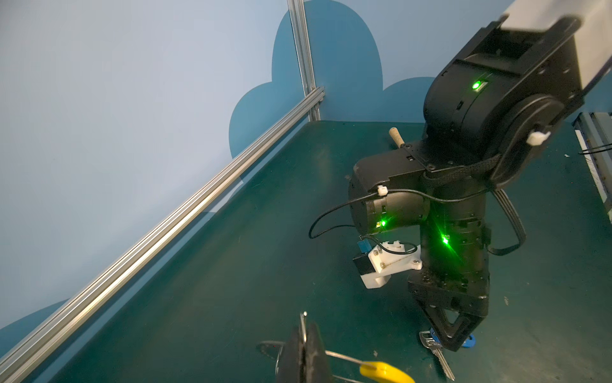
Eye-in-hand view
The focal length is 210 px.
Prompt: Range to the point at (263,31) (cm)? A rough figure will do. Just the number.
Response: 58

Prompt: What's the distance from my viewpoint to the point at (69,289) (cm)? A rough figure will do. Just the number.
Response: 36

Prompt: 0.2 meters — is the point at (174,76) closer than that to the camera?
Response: No

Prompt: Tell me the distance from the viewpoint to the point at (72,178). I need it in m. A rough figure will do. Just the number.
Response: 0.34

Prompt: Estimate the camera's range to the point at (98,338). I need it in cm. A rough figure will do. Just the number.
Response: 38

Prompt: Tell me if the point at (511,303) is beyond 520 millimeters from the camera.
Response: No

